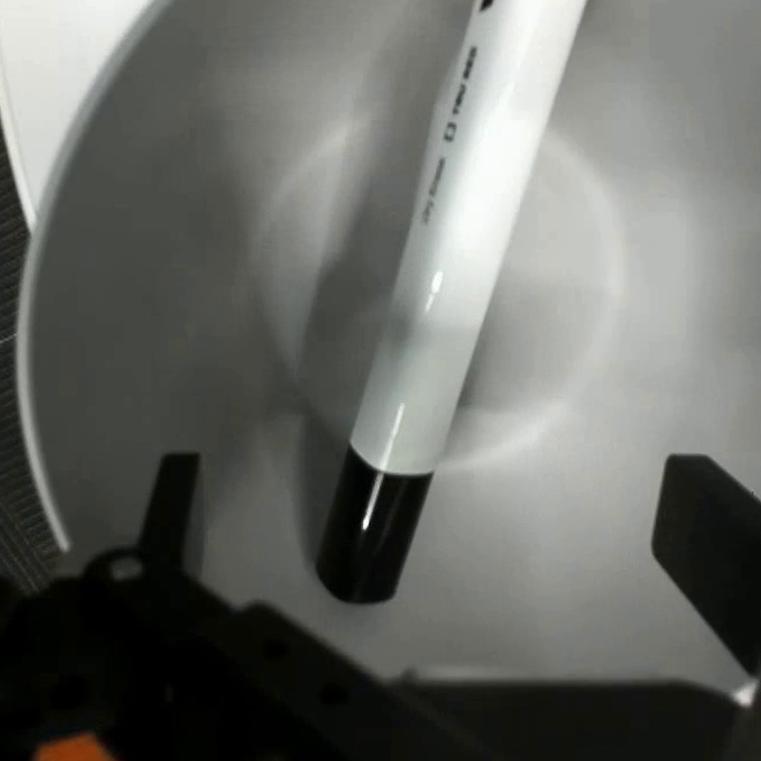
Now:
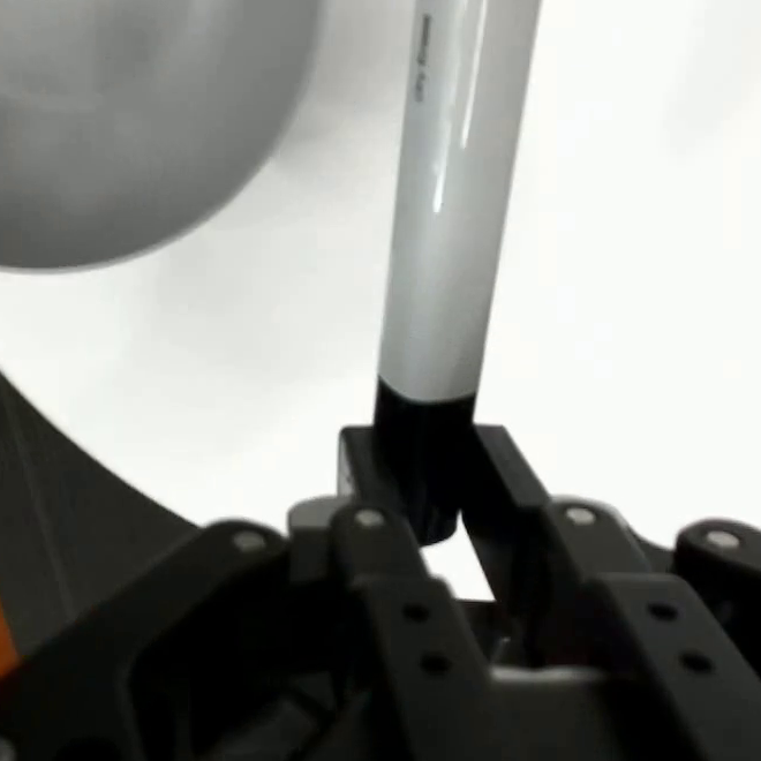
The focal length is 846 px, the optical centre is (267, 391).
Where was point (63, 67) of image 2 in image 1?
[468, 416]
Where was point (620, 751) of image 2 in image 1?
on the gripper
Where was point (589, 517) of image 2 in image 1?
on the gripper
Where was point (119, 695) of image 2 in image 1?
on the gripper
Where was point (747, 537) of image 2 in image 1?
on the gripper
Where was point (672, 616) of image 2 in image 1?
on the gripper
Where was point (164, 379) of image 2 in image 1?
hidden
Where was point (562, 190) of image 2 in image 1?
out of view
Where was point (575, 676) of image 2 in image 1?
on the gripper
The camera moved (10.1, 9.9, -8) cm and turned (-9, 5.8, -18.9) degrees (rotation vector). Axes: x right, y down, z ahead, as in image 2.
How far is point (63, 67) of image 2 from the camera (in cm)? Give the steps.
Same point in image 1: (468, 416)
Lens distortion: small
Without the rotation = (468, 416) rotated by (9, -5.8, 18.9) degrees = (384, 335)
Parallax in x = 384 - 63 = 321 px
Pixels from centre = 384 - 267 = 117 px
Depth = (focal length · move right - pixels from centre · move ahead) / parallax = (846 · 10.1 - 117 · (-8)) / 321 = (8544.6 - (-936)) / 321 = 9480.6 / 321 = 29.5 cm
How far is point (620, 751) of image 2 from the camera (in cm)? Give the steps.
Same point in image 1: it moves with the camera, so can't triangulate
Depth by eye ≈ 8.5 cm
